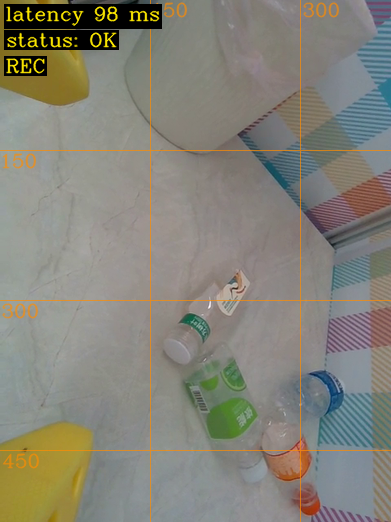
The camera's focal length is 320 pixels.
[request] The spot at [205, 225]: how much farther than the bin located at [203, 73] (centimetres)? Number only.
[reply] 10.0
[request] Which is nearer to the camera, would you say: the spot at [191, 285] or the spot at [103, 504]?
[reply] spot at [103, 504]
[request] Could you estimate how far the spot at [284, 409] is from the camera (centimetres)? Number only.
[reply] 42.4
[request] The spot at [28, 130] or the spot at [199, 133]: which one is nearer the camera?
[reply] spot at [28, 130]
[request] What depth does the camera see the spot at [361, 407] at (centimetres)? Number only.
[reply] 53.3
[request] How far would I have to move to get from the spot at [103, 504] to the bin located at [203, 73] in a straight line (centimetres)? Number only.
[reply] 50.4
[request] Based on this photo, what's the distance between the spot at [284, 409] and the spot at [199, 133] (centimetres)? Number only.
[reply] 43.0
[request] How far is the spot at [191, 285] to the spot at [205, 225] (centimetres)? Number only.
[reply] 11.5
